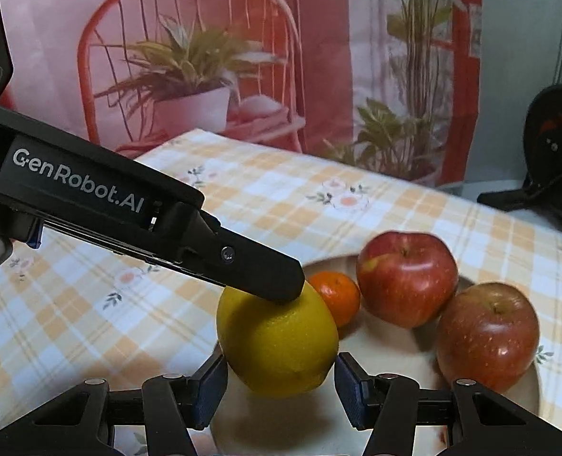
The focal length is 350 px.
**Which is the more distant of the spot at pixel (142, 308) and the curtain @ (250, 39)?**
the curtain @ (250, 39)

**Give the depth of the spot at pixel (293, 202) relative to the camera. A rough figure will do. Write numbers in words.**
fifteen inches

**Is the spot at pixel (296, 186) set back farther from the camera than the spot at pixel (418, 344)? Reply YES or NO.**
YES

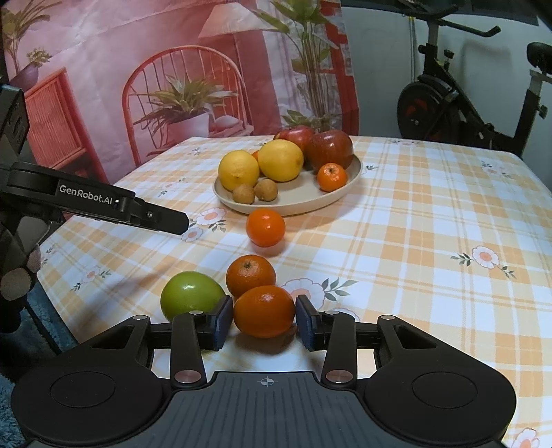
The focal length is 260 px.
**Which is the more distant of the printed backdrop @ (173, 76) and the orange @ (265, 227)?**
the printed backdrop

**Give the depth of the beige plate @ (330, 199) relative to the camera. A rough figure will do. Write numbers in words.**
ten inches

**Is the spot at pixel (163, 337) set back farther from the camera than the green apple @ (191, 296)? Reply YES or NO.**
NO

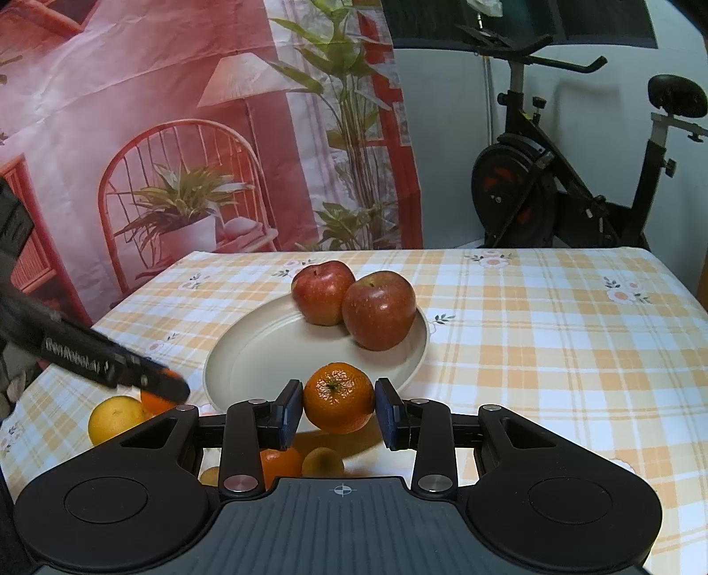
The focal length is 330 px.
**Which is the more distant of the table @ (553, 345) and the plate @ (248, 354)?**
the plate

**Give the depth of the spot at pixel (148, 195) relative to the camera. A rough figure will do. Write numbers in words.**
twenty-four inches

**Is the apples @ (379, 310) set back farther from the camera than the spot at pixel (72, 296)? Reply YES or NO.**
NO

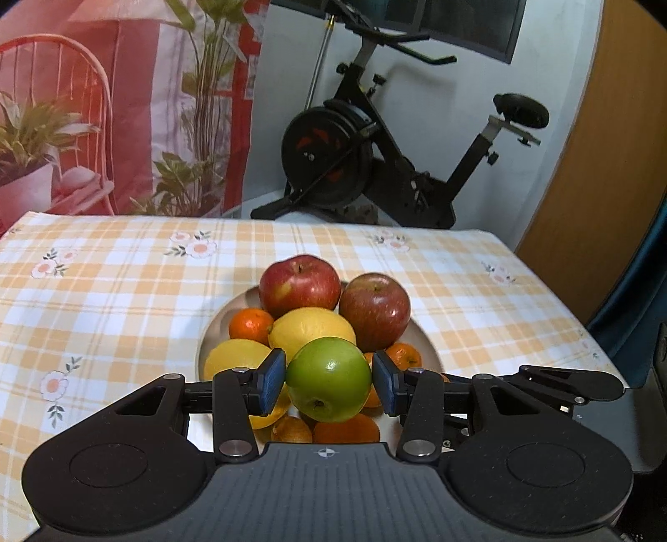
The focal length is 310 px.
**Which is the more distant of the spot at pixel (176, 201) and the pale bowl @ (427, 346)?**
the spot at pixel (176, 201)

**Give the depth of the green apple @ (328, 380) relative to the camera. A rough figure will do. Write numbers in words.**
five inches

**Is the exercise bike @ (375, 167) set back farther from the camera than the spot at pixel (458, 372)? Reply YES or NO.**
YES

